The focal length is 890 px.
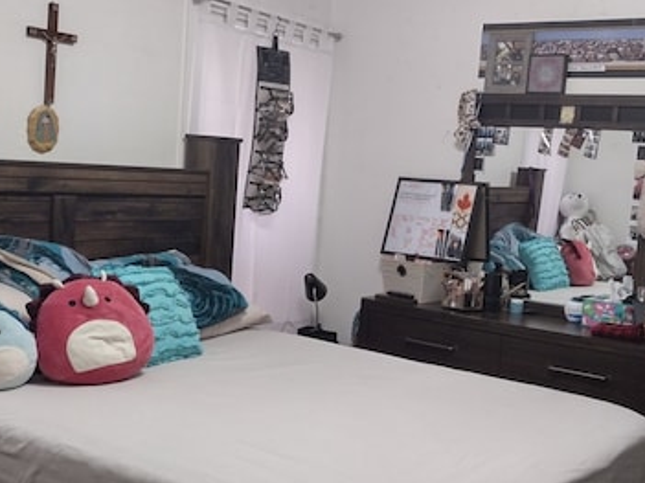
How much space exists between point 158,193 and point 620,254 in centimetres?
183

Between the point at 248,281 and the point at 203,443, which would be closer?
the point at 203,443

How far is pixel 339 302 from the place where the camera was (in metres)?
4.40

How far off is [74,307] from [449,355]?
159cm

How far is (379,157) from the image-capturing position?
424 cm

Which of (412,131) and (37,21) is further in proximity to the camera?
(412,131)

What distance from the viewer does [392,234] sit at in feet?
13.2

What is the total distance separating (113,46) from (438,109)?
146 cm

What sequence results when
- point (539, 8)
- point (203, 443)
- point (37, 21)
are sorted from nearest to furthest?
point (203, 443), point (37, 21), point (539, 8)

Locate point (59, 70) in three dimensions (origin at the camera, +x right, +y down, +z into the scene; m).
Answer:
(-0.92, -0.60, 3.23)

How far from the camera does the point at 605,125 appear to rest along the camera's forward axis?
3.58 meters

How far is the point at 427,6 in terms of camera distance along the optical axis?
4059mm

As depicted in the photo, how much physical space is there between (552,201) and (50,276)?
80.7 inches

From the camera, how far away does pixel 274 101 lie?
4.02 m

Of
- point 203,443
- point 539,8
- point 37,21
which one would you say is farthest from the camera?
point 539,8

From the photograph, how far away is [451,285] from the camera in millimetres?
3678

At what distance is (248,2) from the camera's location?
3893 millimetres

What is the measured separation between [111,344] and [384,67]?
7.20ft

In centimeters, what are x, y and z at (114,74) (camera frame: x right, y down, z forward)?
(-78, -63, 343)

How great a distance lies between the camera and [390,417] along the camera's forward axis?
2.27 metres

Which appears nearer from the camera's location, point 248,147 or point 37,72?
point 37,72

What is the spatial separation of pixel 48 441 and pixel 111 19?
1.85 meters

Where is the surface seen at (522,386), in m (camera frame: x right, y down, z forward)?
(0.61, 0.44, 2.68)
